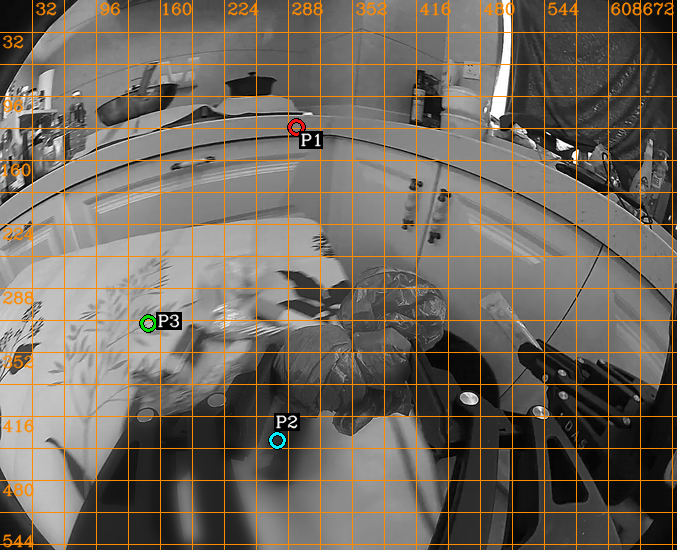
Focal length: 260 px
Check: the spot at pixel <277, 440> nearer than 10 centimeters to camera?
no
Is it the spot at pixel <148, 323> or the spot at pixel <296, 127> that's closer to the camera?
the spot at pixel <148, 323>
